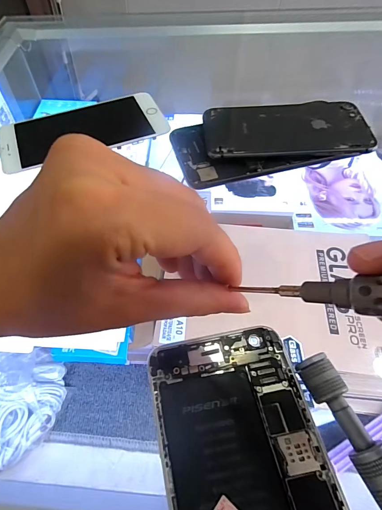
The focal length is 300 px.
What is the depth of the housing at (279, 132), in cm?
26.4
